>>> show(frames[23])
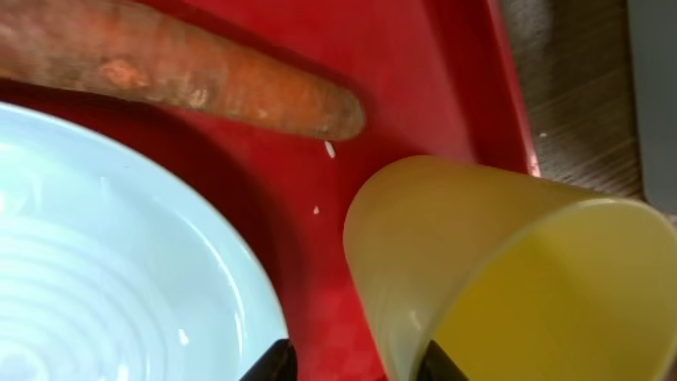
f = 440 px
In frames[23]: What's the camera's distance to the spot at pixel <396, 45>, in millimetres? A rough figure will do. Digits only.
149
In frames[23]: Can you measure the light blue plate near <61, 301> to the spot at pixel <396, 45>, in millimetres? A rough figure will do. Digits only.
136
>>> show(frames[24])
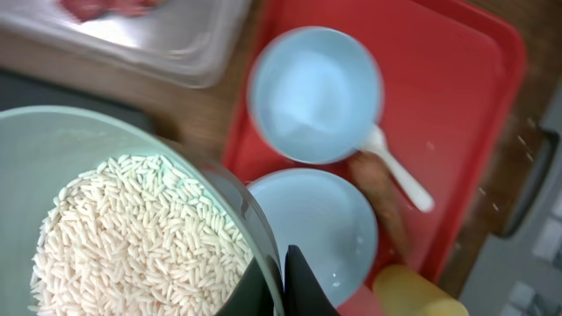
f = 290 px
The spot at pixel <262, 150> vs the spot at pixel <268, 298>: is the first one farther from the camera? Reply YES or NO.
YES
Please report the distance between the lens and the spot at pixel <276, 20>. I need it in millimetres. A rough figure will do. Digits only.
278
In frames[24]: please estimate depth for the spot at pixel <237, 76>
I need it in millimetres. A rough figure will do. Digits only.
285
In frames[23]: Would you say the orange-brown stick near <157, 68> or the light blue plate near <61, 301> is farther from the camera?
light blue plate
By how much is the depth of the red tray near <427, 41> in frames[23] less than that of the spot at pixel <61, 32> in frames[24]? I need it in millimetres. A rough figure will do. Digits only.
95
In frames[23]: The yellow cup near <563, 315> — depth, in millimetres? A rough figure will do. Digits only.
128
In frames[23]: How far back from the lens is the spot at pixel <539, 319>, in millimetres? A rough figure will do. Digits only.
133
